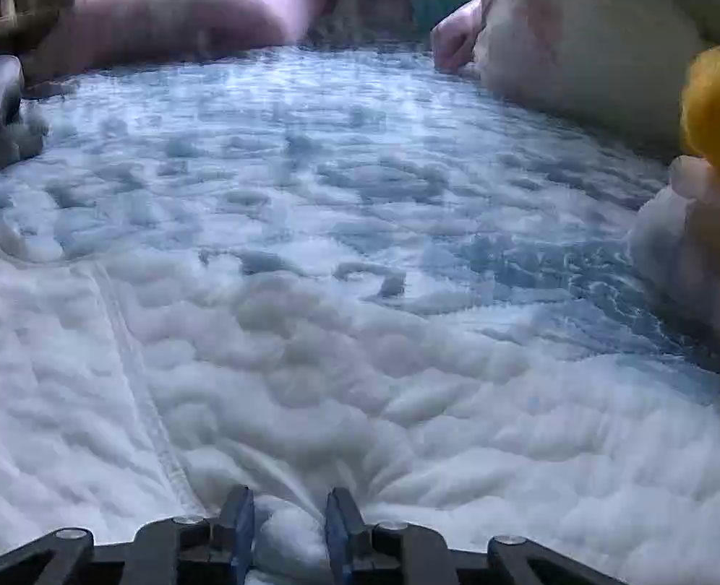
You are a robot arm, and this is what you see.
The image puts the point at (373, 505) at a depth of 151mm.
Relative to the camera, the point at (134, 445) sits at a depth of 166mm.
In this photo, of the point at (33, 392) and the point at (474, 564), the more distant one is the point at (33, 392).
The segment joining the point at (474, 564) and the point at (373, 505) has a length of 74mm.
